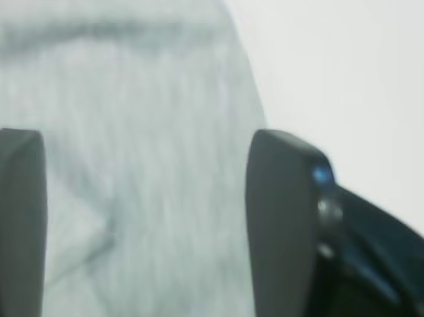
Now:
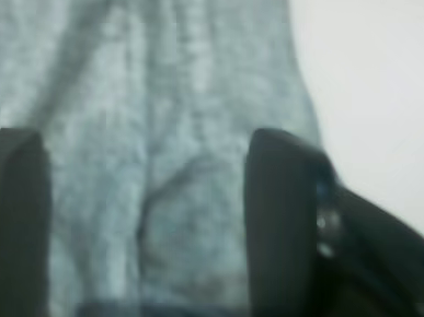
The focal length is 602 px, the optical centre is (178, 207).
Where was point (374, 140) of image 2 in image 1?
out of view
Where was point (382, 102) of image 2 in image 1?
out of view
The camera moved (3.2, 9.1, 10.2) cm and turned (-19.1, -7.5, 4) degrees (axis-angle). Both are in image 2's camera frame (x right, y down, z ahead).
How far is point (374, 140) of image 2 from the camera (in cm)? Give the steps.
Match in image 1: out of view, so can't triangulate
Depth ≈ 13.4 cm
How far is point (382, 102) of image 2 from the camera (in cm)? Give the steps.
Match in image 1: out of view, so can't triangulate
Depth ≈ 13.4 cm
